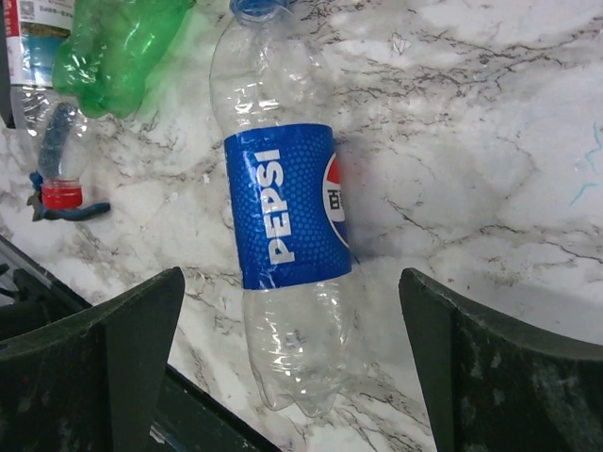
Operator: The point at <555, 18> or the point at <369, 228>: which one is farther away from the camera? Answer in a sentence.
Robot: Comparing how far the point at <555, 18> and the point at <369, 228> are from the camera, the farther is the point at <369, 228>.
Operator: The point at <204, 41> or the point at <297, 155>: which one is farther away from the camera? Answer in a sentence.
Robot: Comparing how far the point at <204, 41> and the point at <297, 155> are from the camera, the farther is the point at <204, 41>.
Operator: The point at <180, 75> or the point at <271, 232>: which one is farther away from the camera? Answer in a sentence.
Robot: Comparing how far the point at <180, 75> and the point at <271, 232> are from the camera, the farther is the point at <180, 75>.
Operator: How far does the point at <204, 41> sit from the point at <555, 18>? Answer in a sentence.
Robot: Measured point to point, the point at <555, 18> and the point at <204, 41> are 21.0cm apart.
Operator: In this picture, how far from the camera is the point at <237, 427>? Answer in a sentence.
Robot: The camera is separated from the point at <237, 427> by 29.4cm.
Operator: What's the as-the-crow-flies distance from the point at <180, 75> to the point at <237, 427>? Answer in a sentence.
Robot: The 3D distance between the point at <180, 75> and the point at <237, 427> comes to 27.9cm.
